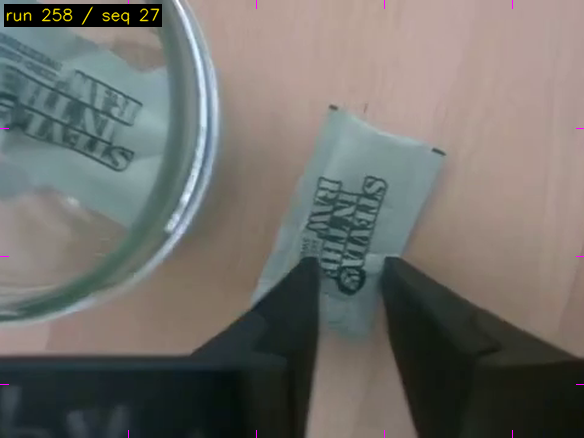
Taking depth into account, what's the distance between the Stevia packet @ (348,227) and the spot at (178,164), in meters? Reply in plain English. The distance is about 0.052 m.
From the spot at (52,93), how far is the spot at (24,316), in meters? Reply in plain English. They're about 0.045 m apart.
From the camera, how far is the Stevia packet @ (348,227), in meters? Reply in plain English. I'd say 0.106 m.
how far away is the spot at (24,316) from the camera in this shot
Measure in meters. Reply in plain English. Maybe 0.073 m.
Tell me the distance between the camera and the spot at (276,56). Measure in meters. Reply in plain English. Approximately 0.106 m.
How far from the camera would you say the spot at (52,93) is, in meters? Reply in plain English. Depth: 0.082 m.
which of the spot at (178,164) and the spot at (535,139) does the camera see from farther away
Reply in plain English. The spot at (535,139) is farther.
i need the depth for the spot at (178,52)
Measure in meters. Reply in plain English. The depth is 0.069 m.
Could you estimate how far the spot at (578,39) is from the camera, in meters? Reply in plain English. About 0.100 m from the camera.
